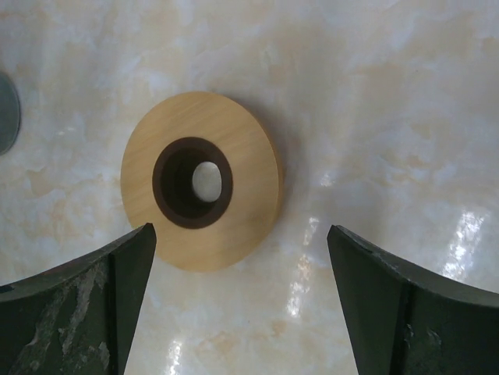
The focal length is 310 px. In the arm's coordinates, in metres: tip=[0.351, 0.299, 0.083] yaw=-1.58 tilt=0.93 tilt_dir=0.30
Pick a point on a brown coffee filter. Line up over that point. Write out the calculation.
Brown coffee filter: at (191, 129)
Where the gripper would land: (267, 223)
Gap right in the image ≈ -0.052 m
Gap up in the image ≈ 0.060 m
Image right, in the arm's axes = (cos(yaw), sin(yaw)) = (cos(-1.58), sin(-1.58)) = (-0.009, -1.000)
Image up, in the arm's axes = (-sin(yaw), cos(yaw)) = (1.000, -0.009)
Move = gap right × image right + gap up × image up = -0.052 × (-0.009, -1.000) + 0.060 × (1.000, -0.009) = (0.060, 0.051) m
Goal = tip + move = (0.351, 0.299) + (0.060, 0.051) = (0.411, 0.350) m
Distance to move = √(0.060² + 0.051²) = 0.079 m
Lined up before moving (within 0.02 m)? 0.079 ≥ 0.02, so no
